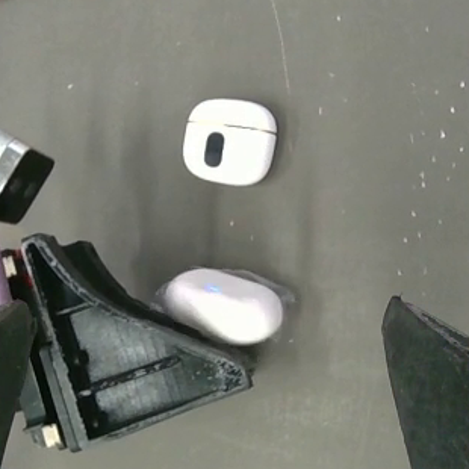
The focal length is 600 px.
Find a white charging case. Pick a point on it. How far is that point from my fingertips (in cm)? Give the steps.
Where the fingertips would meet: pixel (207, 314), depth: about 14.9 cm
White charging case: pixel (230, 133), depth: about 31.0 cm
Forward = object depth - fingertip depth = 31.0 - 14.9 = 16.1 cm
Right of the fingertips: about 0.8 cm
Down from the fingertips: about -7.2 cm
Distance = sqrt(forward^2 + right^2 + down^2) = sqrt(16.1^2 + 0.8^2 + (-7.2)^2) = 17.7 cm
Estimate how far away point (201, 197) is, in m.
0.35
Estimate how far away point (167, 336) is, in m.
0.27
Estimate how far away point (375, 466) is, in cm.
28.3
